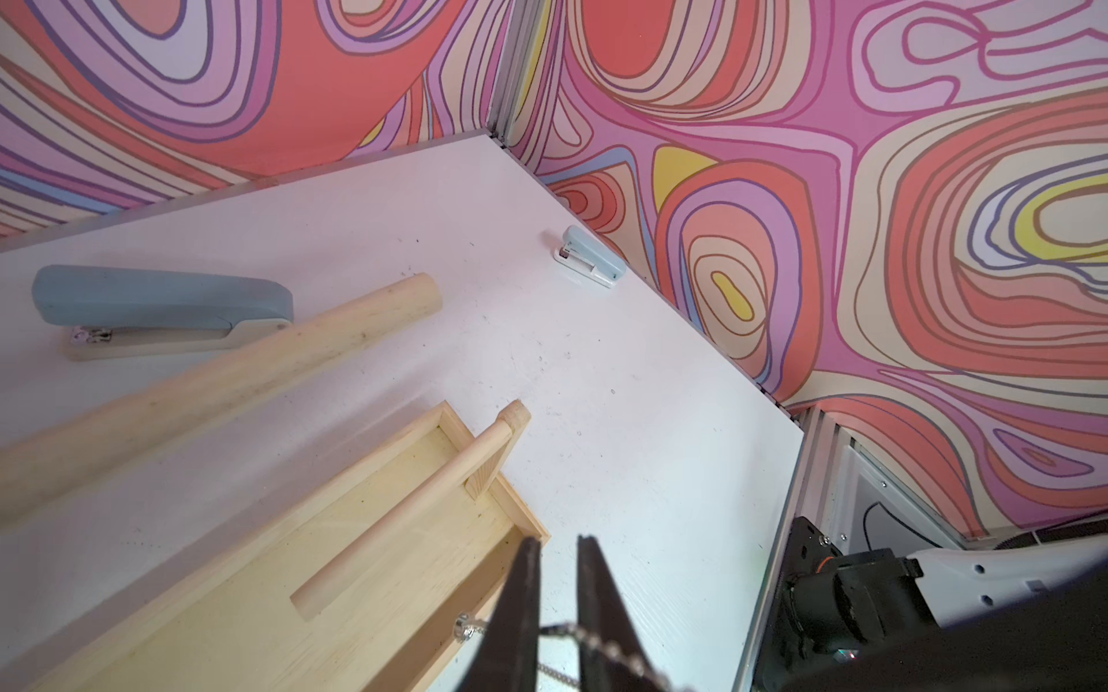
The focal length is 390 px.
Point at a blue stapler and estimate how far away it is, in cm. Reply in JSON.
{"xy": [128, 311], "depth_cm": 29.3}
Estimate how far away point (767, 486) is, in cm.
50.6
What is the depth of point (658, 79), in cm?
55.4
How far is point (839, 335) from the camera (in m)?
0.562
